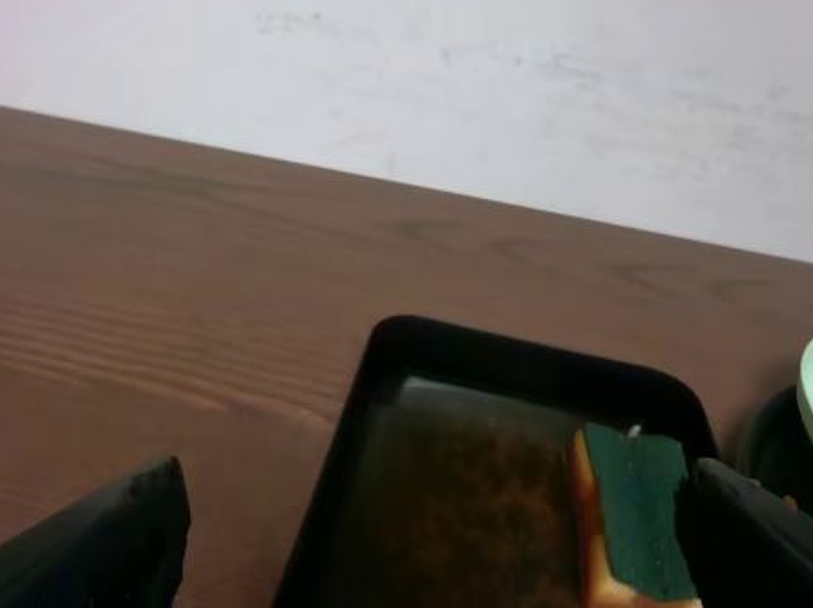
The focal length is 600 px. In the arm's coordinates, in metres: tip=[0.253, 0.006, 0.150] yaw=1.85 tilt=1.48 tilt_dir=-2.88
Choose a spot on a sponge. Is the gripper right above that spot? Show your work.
Sponge: pixel (634, 515)
Going straight down, the gripper lands: below the picture
Error right in the picture ~ 0.117 m
Error up in the picture ~ 0.108 m
Picture right, in the arm's axes = (cos(yaw), sin(yaw)) = (cos(1.85), sin(1.85)) = (-0.276, 0.961)
Picture up, in the arm's axes = (-sin(yaw), cos(yaw)) = (-0.961, -0.276)
Move = error right * picture right + error up * picture up = 0.117 * (-0.276, 0.961) + 0.108 * (-0.961, -0.276) = (-0.136, 0.083) m
Target = tip + move = (0.253, 0.006) + (-0.136, 0.083) = (0.117, 0.089) m
Distance to move = sqrt((-0.136)**2 + 0.083**2) = 0.159 m
Lined up (within 0.02 m)? 0.159 >= 0.02, so no
